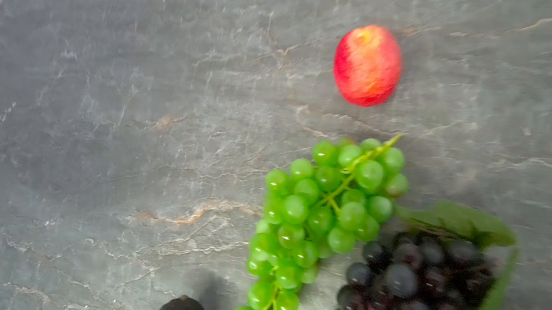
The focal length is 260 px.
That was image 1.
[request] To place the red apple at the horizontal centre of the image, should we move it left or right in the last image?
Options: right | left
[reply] left
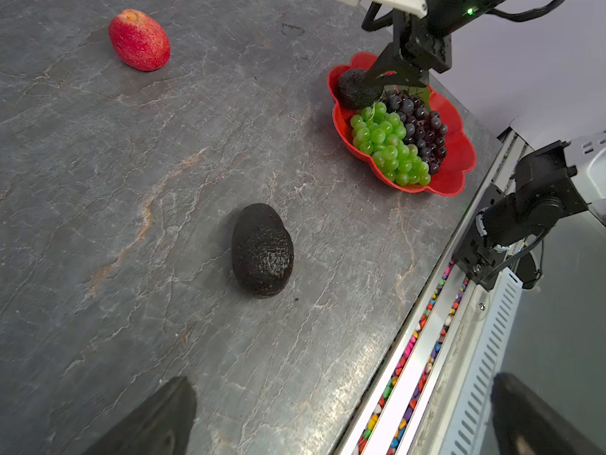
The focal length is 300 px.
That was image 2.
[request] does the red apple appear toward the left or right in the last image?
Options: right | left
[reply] left
